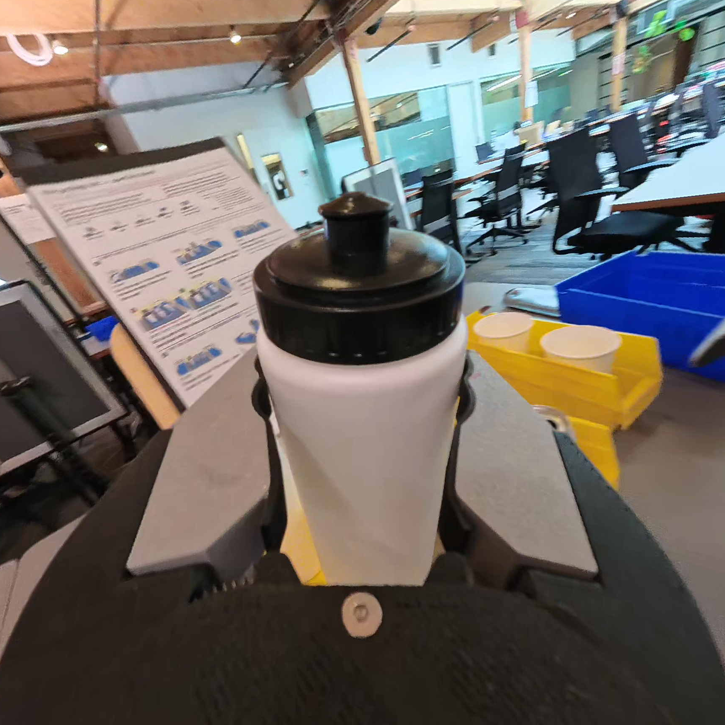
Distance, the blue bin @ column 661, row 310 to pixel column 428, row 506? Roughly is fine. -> About 56cm.
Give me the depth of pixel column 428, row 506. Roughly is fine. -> About 13cm.
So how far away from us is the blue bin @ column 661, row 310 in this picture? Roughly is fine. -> About 49cm.
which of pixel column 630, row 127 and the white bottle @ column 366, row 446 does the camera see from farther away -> Pixel column 630, row 127.
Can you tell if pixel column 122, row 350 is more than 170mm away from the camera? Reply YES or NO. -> YES.
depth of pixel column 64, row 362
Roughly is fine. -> About 68cm.
